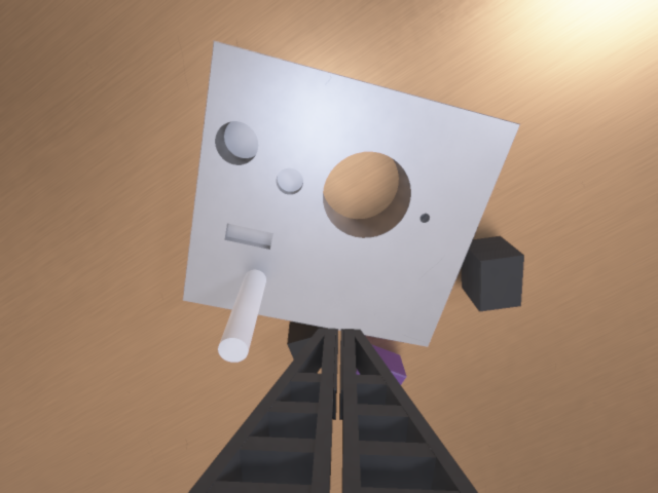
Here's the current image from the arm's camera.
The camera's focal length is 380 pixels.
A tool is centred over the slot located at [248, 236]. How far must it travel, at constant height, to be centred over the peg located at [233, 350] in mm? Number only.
27
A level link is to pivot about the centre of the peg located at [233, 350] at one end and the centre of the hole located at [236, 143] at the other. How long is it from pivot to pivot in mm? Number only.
79
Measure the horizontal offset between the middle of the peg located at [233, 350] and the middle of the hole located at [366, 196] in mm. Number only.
82
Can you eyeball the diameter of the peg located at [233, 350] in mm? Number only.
13
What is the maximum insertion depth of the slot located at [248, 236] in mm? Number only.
6
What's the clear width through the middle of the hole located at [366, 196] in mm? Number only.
49
